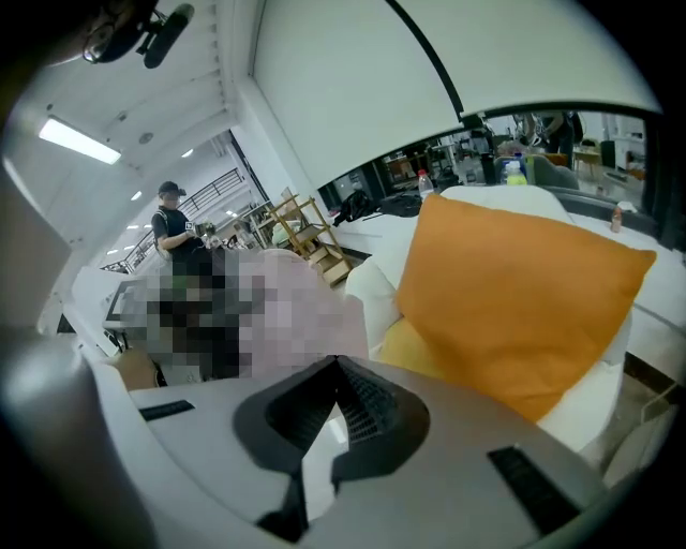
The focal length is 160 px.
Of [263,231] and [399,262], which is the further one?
[263,231]

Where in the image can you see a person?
[175, 220]

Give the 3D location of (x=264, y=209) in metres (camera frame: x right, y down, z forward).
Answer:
(-1.412, -1.259, 2.703)

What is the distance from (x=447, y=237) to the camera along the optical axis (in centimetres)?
31.5

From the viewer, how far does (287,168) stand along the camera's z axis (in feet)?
5.339

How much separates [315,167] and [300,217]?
0.654 metres

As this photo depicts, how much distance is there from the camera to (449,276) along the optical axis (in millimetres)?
314

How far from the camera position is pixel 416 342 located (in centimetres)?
43.8

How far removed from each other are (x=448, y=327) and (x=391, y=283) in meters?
0.309

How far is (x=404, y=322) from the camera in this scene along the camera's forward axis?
1.693 ft

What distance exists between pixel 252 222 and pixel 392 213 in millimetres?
2694

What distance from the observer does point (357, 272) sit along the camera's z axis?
0.668 meters

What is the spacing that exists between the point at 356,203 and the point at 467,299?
3.981 ft

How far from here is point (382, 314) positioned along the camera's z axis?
0.562 m

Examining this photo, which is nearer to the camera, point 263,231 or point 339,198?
point 339,198

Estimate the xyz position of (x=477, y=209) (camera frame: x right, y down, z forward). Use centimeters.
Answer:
(27.7, -13.9, 25.8)

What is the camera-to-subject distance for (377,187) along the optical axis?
46.04 inches

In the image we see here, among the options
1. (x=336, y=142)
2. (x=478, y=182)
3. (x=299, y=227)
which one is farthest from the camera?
(x=299, y=227)

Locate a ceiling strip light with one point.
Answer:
(77, 141)
